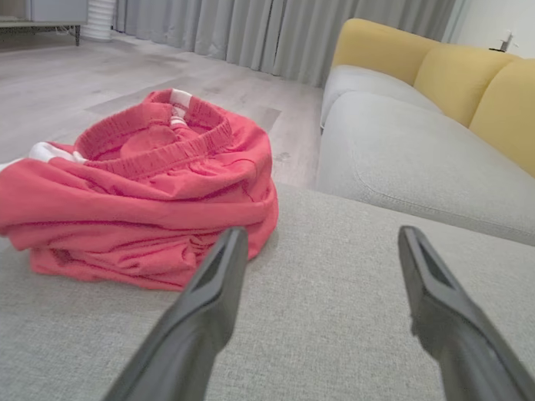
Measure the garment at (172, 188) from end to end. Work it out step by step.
Real size: about 19.4 cm
Edges: (29, 252), (270, 145)
Apparent size = sqrt((270 - 29)^2 + (252 - 145)^2) = 264 px
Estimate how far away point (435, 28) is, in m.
3.475
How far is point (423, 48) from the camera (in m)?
2.681
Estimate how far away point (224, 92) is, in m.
2.456
